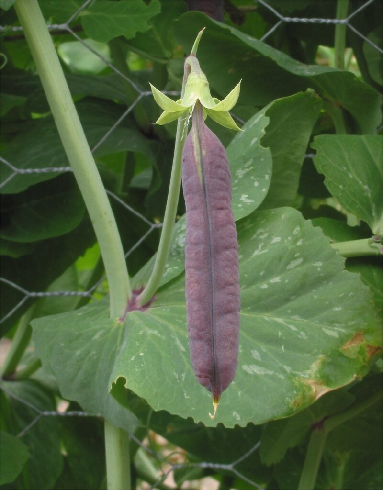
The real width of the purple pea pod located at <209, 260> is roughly 13 mm.
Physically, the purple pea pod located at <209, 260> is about 76 mm in length.
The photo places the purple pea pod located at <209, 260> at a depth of 219 mm.
